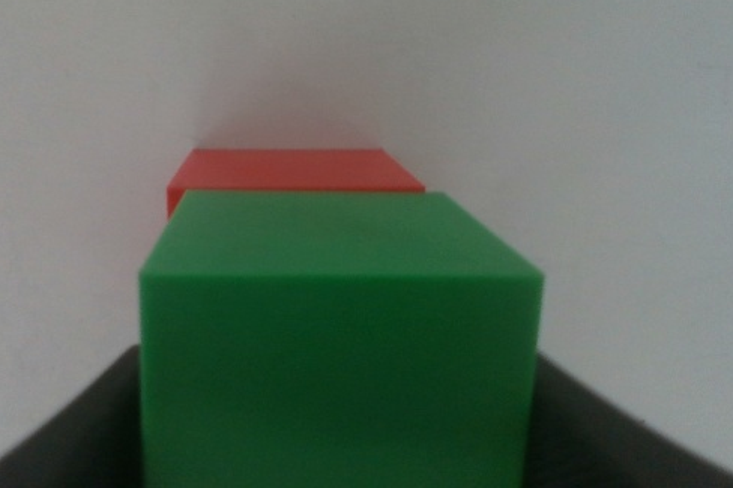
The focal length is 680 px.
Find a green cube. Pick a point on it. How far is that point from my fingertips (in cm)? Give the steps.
Where the fingertips would meet: pixel (335, 384), depth ≈ 11.9 cm
Green cube: pixel (341, 307), depth ≈ 8.7 cm
Ahead = object depth − fingertip depth = 8.7 − 11.9 = -3.2 cm
Right of the fingertips ≈ 0.0 cm
Down from the fingertips ≈ -1.8 cm
Distance = √(ahead² + right² + down²) = √((-3.2)² + 0.0² + (-1.8)²) = 3.7 cm
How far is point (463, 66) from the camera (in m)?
0.172
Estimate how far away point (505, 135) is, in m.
0.176
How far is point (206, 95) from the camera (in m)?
0.169
